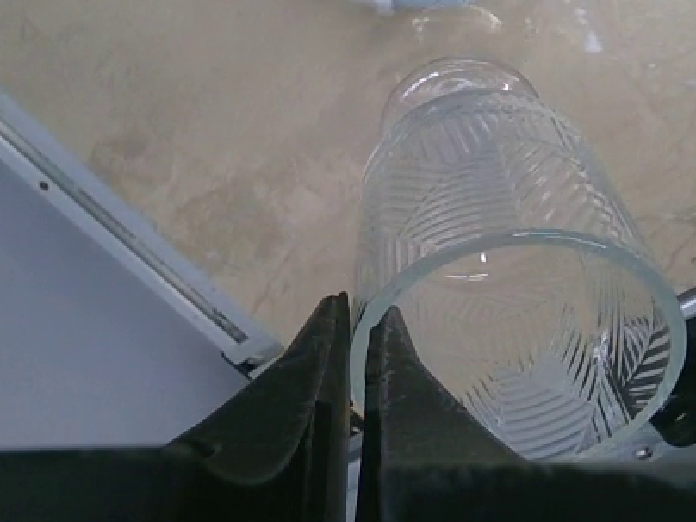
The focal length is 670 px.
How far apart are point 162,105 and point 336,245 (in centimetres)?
9.4

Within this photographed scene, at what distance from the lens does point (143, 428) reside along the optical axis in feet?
1.099

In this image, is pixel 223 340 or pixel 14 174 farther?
pixel 223 340

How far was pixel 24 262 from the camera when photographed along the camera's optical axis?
1.052 ft

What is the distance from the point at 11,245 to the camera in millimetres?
319

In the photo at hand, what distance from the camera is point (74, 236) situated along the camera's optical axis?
338 mm

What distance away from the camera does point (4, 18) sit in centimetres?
25.3

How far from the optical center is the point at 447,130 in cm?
15.4

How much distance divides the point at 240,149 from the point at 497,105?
14.7cm

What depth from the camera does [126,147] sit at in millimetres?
282

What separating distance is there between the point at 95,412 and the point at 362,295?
8.87 inches

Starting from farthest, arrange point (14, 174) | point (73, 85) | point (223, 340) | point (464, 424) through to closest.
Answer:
point (223, 340) > point (14, 174) > point (73, 85) > point (464, 424)

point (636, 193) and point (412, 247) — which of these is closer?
point (412, 247)

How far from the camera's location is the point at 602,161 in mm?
265

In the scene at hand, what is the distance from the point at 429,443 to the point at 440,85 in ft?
0.631

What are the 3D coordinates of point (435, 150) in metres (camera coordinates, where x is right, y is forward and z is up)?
(0.020, 0.149, 0.025)

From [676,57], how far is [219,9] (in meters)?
0.171

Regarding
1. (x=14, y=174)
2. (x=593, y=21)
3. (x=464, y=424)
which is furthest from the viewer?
(x=14, y=174)

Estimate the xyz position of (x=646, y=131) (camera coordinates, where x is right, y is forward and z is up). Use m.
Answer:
(0.119, 0.255, 0.051)

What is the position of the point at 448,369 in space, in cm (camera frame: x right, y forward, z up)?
(2.5, 16.5, -2.6)

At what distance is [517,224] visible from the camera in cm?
12.1

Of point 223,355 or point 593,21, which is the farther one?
point 223,355

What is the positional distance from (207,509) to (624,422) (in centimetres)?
12.3
